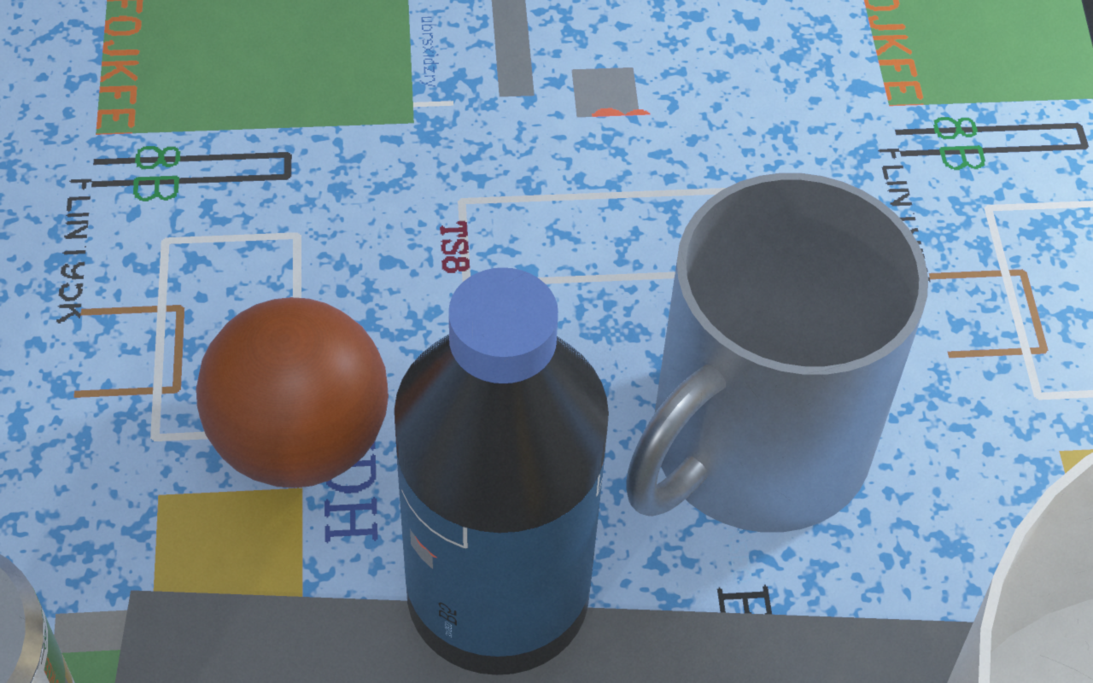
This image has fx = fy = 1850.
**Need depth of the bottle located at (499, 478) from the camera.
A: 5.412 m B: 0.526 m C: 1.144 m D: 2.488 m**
B

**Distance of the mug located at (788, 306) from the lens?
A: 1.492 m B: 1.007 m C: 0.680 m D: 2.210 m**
C

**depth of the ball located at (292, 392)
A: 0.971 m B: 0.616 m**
B

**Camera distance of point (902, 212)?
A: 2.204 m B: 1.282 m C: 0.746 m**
C

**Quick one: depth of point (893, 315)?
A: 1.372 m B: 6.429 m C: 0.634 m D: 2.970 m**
C

